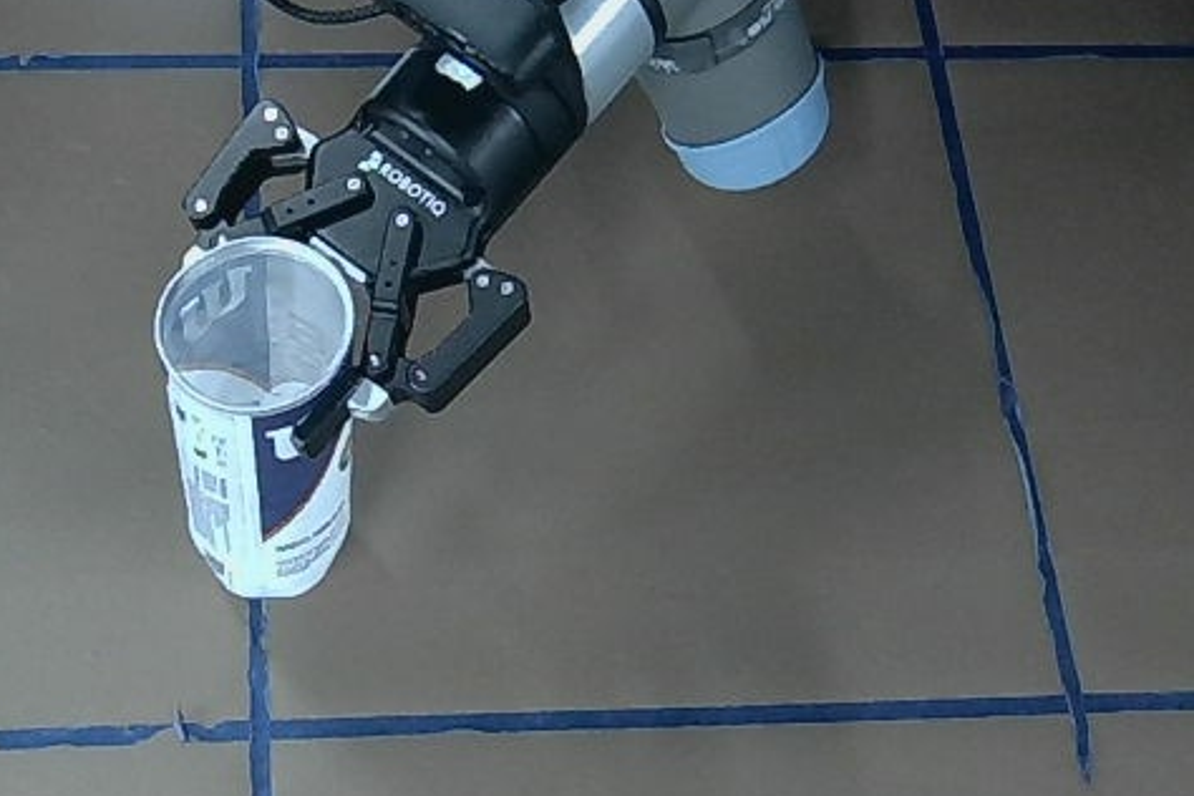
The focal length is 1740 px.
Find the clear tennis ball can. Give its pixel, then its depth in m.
(253, 328), 0.741 m
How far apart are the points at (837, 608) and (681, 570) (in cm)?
8.1
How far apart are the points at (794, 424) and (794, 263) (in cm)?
10.1
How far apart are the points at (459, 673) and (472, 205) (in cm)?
25.8
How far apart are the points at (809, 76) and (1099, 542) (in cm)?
29.6
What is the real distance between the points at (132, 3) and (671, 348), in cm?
37.4
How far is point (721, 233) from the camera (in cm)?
96.5
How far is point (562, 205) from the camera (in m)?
0.97
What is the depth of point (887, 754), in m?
0.84
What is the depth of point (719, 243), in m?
0.96
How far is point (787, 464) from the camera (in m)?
0.91
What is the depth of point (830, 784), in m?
0.84
